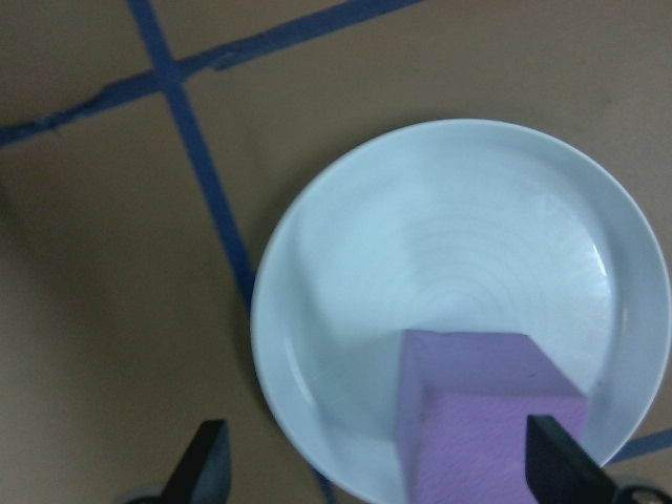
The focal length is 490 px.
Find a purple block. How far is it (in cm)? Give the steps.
Location: (469, 385)
Edge pixels: (398, 417), (585, 417)
Size in pixels = 585 - 398 = 187 px
Real size ≈ 8.9 cm
Depth = focal length · real size / size in pixels = 490 · 8.9 / 187 = 23.3 cm
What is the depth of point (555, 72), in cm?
24.3
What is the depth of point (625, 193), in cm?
23.7
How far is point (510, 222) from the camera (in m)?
0.25
